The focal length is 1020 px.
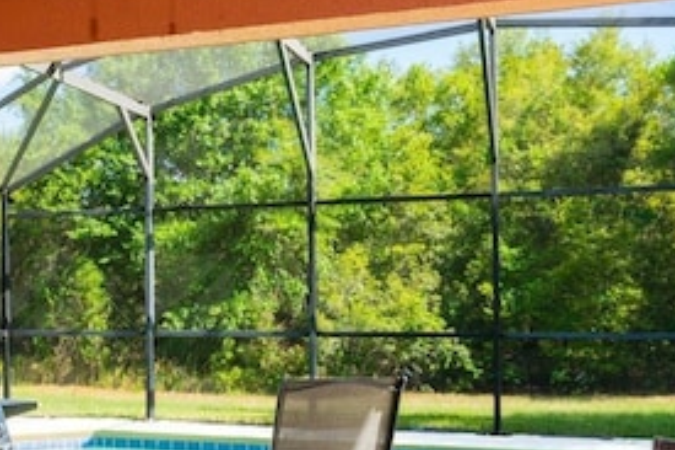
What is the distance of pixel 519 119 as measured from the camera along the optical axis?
13.5 meters

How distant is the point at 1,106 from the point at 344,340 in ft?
16.9

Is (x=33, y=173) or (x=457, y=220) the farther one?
(x=457, y=220)

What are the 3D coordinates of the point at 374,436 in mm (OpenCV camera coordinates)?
(177, 1044, 5069)

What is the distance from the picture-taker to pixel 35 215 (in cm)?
1156

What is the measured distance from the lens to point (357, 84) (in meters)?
13.7

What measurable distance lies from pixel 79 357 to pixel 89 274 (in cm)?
119

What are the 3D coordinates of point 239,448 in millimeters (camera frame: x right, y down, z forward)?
(-950, 2165, 9774)

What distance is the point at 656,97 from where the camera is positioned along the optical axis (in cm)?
1323

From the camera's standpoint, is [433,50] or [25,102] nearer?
[25,102]

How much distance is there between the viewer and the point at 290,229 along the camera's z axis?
12707 mm

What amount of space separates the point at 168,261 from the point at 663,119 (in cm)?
630

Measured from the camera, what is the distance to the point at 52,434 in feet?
32.4

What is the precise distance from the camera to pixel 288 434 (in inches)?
196

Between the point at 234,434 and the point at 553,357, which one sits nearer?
the point at 234,434

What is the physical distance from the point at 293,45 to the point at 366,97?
3.43m

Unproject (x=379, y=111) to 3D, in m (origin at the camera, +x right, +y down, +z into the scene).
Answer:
(0.51, -1.46, 13.68)

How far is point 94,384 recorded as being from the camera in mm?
11667

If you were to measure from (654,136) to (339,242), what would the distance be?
13.3ft

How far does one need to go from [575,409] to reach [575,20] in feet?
15.7

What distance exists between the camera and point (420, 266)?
13199mm
